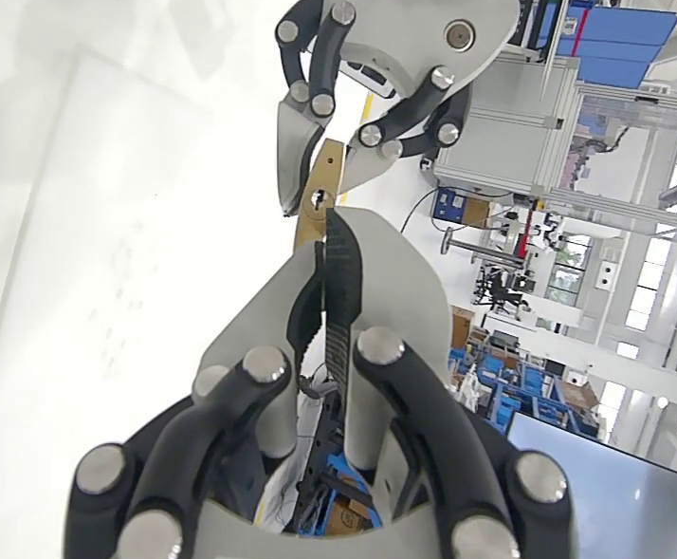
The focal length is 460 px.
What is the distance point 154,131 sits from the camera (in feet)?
0.975

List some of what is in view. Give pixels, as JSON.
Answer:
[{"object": "padlock", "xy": [319, 194]}]

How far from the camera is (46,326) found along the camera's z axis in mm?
273

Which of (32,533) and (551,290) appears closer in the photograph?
(32,533)

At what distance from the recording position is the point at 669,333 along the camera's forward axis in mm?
6944

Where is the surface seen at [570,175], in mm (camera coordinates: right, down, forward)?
(1705, -757, 3344)

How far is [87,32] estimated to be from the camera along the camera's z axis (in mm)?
234

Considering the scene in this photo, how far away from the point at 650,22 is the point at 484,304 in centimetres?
426.8

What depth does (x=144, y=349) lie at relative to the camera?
1.166ft

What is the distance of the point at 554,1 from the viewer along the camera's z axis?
2.702 metres

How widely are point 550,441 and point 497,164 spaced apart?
1940mm

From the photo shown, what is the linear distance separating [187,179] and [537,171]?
127.78 inches

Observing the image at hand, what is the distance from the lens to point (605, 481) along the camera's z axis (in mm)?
2017

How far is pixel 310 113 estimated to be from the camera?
0.694 feet

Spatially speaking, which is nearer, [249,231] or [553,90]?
[249,231]

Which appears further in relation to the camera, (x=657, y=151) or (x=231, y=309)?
(x=657, y=151)

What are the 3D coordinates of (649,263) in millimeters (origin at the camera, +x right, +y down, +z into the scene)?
(4610, -233, 6861)

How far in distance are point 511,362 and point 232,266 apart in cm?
694.6
